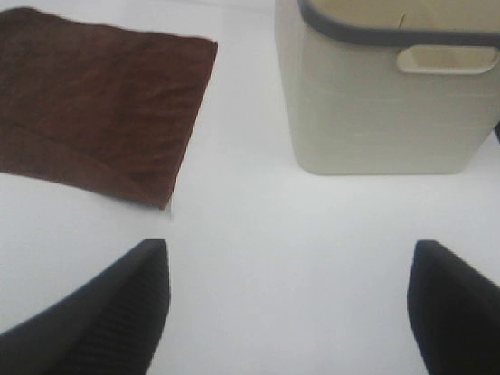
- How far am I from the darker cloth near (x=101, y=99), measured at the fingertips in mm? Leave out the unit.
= 387
